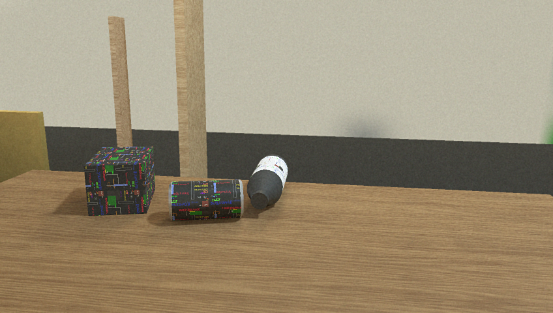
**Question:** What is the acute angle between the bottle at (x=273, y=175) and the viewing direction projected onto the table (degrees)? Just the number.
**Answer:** 6

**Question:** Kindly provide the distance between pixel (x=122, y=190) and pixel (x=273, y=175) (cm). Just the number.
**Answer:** 27

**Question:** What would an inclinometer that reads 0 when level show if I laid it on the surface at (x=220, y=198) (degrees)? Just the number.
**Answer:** 69

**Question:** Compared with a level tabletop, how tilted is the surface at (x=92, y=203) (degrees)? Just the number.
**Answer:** 90

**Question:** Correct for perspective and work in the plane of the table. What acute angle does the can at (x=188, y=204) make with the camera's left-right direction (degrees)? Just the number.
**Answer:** 9

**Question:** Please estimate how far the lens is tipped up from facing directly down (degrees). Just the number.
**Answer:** 76

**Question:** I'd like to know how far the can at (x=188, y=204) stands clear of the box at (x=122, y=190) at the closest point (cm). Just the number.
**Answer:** 4

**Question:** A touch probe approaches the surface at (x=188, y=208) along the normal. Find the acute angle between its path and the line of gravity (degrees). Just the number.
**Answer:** 86

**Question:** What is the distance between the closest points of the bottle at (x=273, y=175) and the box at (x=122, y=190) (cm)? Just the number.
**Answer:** 18

